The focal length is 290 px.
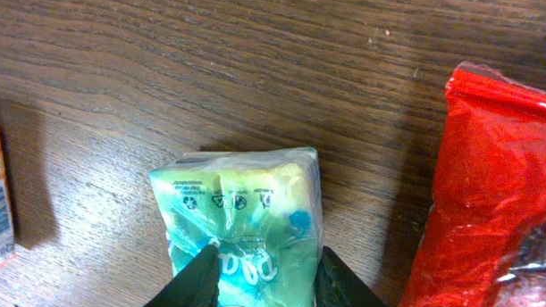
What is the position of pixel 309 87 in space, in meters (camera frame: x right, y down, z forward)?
(0.013, -0.023, 0.101)

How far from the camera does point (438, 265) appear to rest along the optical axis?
3.22 inches

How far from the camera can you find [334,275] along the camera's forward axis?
2.85 inches

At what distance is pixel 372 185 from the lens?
0.335 feet

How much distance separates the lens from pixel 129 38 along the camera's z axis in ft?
0.380

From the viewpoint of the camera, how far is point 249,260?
8.5 centimetres

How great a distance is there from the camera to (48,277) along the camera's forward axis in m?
0.165

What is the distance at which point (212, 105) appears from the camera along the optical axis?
0.112 meters

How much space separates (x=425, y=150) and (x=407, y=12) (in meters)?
0.043

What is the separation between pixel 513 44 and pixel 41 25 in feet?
0.589

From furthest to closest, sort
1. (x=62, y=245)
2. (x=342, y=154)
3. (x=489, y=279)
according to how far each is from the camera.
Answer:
(x=62, y=245) → (x=342, y=154) → (x=489, y=279)

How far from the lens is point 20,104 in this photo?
0.463 feet

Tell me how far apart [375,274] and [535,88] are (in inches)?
2.99

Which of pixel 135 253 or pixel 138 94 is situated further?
pixel 135 253

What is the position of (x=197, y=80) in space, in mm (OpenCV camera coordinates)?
(-30, -28, 112)

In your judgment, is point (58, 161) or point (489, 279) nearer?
point (489, 279)

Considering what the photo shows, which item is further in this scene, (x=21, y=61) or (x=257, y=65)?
(x=21, y=61)

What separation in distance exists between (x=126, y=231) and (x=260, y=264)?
0.088m

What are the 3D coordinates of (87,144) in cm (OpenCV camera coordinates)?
(-8.8, -0.4, 13.5)

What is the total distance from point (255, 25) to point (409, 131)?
0.063 meters

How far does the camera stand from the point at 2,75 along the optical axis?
14.0cm

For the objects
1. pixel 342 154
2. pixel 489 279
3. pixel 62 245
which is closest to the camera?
pixel 489 279

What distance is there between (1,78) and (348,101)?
0.169 meters
